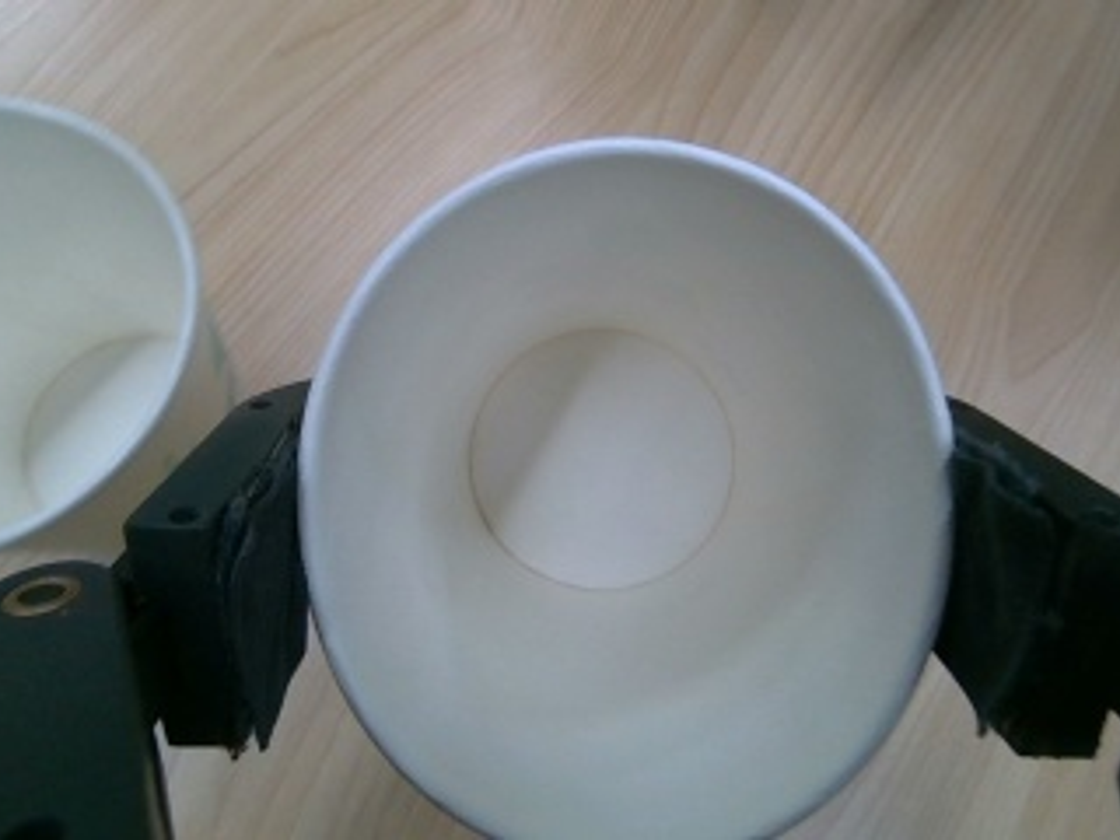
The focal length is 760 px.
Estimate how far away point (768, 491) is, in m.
0.117
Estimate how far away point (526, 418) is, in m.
0.138
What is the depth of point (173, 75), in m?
0.214
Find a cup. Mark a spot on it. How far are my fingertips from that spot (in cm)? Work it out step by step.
Where the fingertips would meet: at (585, 433), depth ~ 11.2 cm
Cup: at (628, 428), depth ~ 13.5 cm
Forward = object depth - fingertip depth = 13.5 - 11.2 = 2.3 cm
Right of the fingertips ~ 1.0 cm
Down from the fingertips ~ -0.1 cm
Total distance = sqrt(forward**2 + right**2 + down**2) = sqrt(2.3**2 + 1.0**2 + (-0.1)**2) = 2.5 cm
